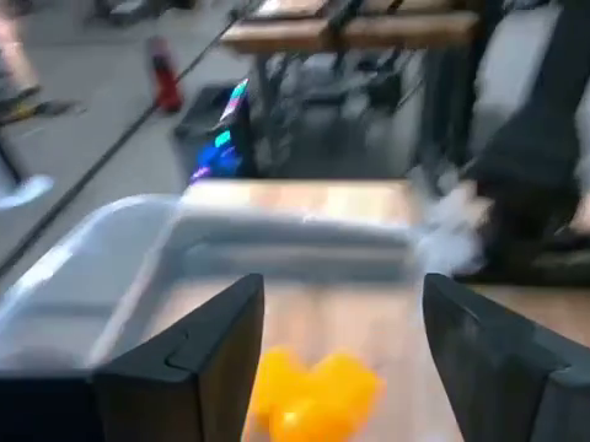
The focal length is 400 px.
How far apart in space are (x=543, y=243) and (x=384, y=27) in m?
1.08

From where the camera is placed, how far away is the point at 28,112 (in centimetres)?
317.2

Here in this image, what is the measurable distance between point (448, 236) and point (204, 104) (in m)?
1.48

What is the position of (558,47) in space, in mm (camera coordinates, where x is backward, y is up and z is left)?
(-293, 132, -200)

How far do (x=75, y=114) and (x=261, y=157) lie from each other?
208.9 cm

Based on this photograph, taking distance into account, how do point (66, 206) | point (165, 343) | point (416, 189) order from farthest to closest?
point (66, 206) → point (416, 189) → point (165, 343)

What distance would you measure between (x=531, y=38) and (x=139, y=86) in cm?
346.7

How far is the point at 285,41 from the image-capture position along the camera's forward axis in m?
1.30

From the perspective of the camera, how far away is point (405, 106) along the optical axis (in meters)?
2.46

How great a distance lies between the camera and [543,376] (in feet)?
0.19

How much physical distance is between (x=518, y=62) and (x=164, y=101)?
9.007 feet

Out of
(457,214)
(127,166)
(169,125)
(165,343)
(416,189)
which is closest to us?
(165,343)

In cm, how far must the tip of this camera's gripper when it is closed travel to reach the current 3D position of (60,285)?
23.9

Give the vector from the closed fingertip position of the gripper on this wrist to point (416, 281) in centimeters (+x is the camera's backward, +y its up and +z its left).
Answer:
(-30.9, -4.5, -11.4)

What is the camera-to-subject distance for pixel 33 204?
7.291 ft

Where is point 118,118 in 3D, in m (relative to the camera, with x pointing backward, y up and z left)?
(-2.978, 0.756, 1.296)

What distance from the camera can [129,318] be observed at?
1.315ft

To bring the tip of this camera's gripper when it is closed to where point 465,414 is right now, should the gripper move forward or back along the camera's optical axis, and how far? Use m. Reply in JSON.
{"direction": "back", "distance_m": 0.027}

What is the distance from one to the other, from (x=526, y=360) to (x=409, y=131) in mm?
2300

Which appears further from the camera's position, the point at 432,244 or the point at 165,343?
the point at 432,244

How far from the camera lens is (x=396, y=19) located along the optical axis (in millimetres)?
1284

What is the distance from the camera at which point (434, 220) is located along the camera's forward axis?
0.46 meters

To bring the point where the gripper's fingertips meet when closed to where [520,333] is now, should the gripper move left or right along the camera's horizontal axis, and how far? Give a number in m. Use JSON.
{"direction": "right", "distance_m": 0.026}

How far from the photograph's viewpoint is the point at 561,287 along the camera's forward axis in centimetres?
39.3

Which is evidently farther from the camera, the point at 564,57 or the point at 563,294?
the point at 563,294

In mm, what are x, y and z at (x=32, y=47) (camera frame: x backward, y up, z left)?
(-4597, 1968, 2965)

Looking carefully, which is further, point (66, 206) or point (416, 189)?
point (66, 206)
